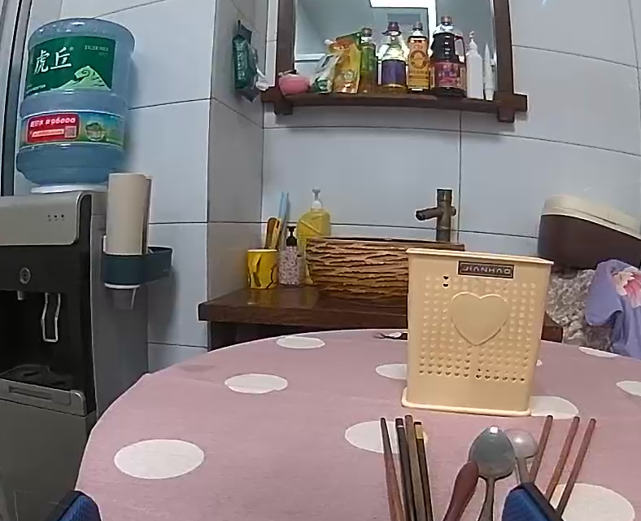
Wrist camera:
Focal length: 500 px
What is the depth value of pixel (613,357) in feet? Answer in a sentence. The depth is 2.3ft.
What is the depth value of pixel (507,2) in feet? Answer in a sentence. The depth is 4.3ft.
What is the depth value of pixel (125,332) in feet? Answer in a sentence. The depth is 3.5ft.
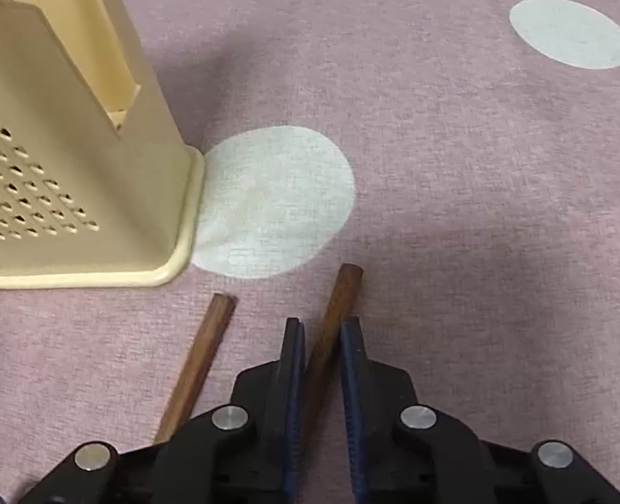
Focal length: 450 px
What is the depth value of pixel (542,469) in feet? Answer in a sentence. The depth is 0.2ft.
What is the depth value of pixel (293,274) in feet? Answer in a sentence. The depth is 0.5ft.
What is the depth value of pixel (505,62) in feet? Answer in a sentence. The depth is 0.6ft.
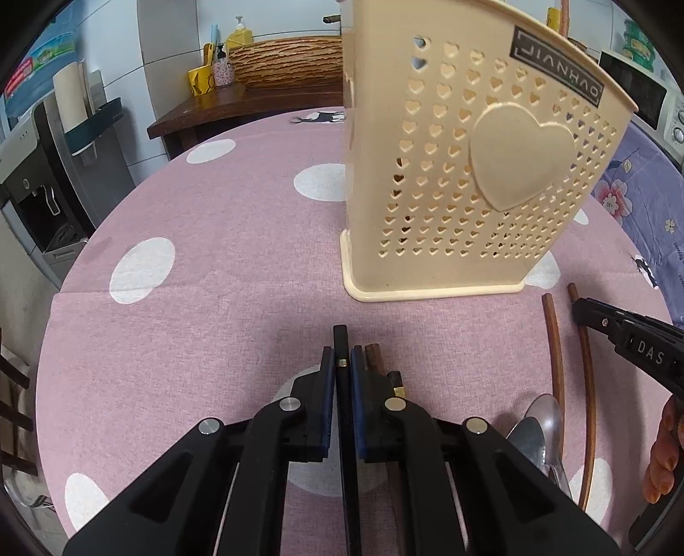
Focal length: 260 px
What is the depth value of pixel (438,352) in feet? Answer in a sentence. The depth is 0.4ft.
What is the depth value of pixel (375,313) in feet? Answer in a sentence. The depth is 0.5ft.
What is the depth value of pixel (423,161) in feet? Answer in a sentence. The depth is 0.3ft.
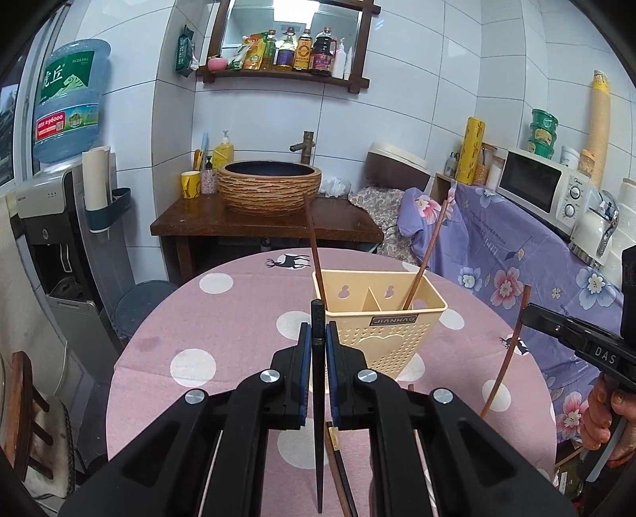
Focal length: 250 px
What is the depth value of pixel (339,240) in feet? Answer in a sentence. The depth is 2.7ft.
What is the depth value of pixel (158,138) in feet? Answer in a sentence. The depth is 2.0ft.
What is the depth value of pixel (267,358) in feet? Answer in a sentence. The depth is 1.1ft.
